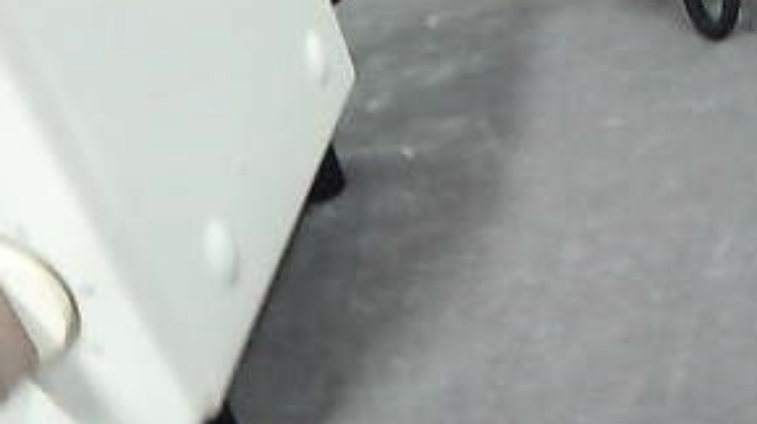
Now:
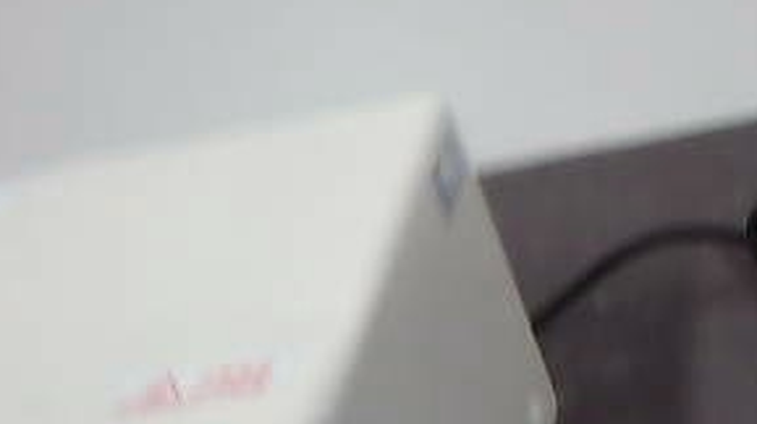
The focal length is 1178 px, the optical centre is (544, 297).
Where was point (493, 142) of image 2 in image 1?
out of view
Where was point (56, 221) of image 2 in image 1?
out of view
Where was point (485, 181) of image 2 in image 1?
out of view
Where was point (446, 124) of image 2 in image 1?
out of view
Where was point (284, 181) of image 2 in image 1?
out of view
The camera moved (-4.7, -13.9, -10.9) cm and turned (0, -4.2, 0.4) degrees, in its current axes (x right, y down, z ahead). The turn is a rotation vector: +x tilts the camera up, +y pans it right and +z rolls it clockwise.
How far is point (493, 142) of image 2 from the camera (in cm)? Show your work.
In image 1: out of view, so can't triangulate
Depth by eye ≈ 86.7 cm
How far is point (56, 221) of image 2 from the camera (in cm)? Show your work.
In image 1: out of view, so can't triangulate
Depth by eye ≈ 47.3 cm
